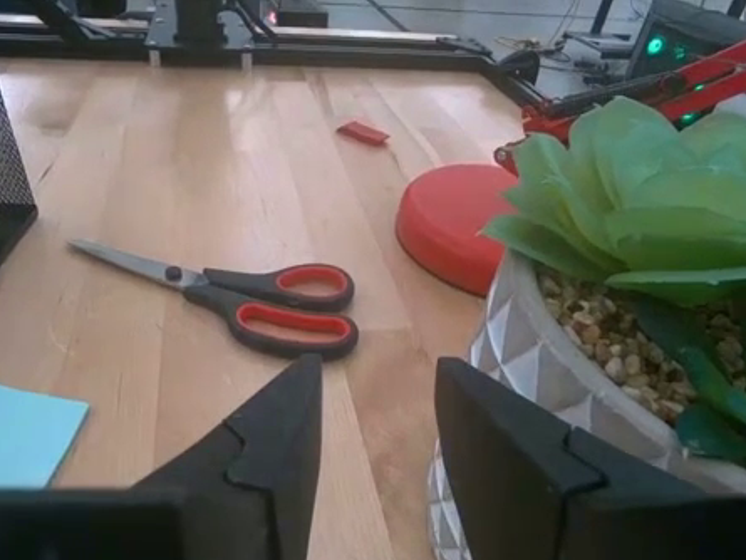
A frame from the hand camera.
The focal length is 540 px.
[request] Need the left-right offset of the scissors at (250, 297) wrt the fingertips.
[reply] 5.7 cm to the left
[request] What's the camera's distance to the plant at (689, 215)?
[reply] 11.2 cm
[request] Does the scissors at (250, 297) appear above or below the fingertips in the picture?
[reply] above
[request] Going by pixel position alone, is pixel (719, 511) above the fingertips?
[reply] no
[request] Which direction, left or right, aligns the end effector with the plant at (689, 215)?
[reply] right
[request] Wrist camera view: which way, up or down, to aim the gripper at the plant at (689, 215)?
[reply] up
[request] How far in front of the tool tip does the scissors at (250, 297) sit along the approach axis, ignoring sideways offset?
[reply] 20.1 cm
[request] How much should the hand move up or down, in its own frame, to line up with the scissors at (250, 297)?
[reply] 5.5 cm down
